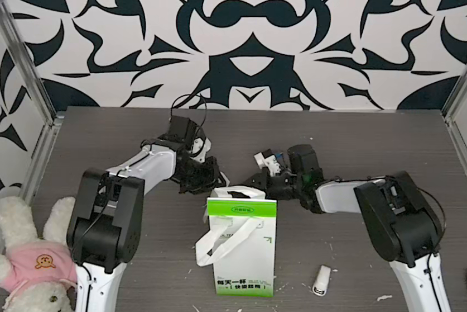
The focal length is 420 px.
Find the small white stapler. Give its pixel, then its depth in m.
(318, 289), 0.887 m
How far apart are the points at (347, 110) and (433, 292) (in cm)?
69.7
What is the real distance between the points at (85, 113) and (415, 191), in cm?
94.2
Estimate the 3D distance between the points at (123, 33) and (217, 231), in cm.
62.2
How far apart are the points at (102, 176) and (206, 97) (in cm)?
63.7
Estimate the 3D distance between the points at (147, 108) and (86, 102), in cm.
17.5
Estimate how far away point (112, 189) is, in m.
0.648
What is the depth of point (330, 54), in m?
1.120
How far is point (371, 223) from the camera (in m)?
0.671
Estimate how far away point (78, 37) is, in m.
1.073
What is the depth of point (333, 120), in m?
1.254
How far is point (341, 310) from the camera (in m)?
0.875
